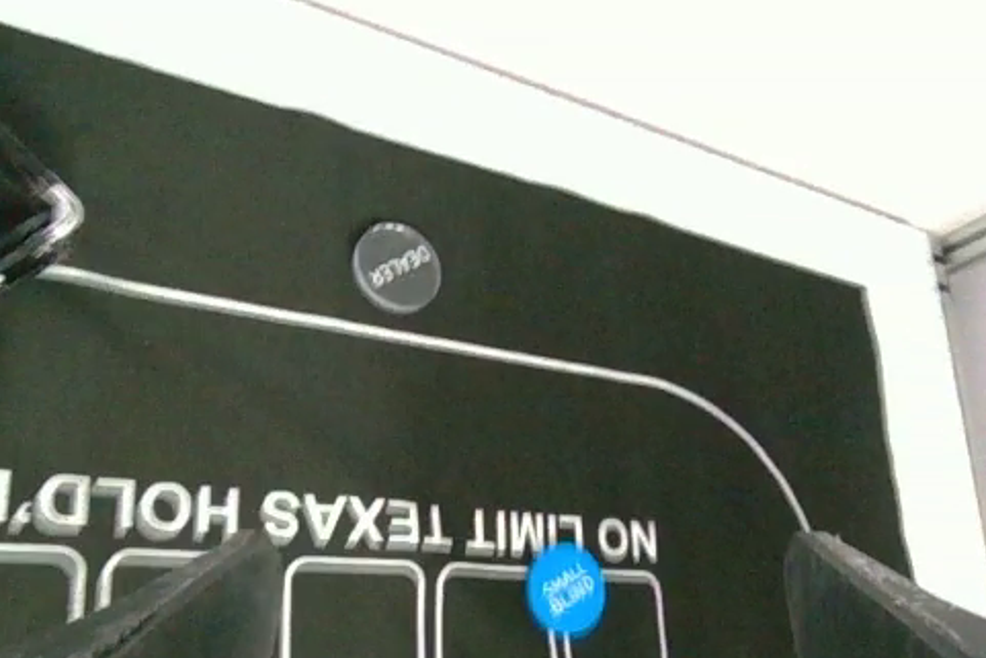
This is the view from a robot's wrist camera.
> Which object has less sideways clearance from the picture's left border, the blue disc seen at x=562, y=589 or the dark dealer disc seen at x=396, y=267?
the dark dealer disc
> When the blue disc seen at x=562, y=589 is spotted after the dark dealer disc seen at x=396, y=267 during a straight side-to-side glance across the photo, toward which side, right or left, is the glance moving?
right
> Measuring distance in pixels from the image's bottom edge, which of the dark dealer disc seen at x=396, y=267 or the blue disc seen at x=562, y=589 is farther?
the dark dealer disc
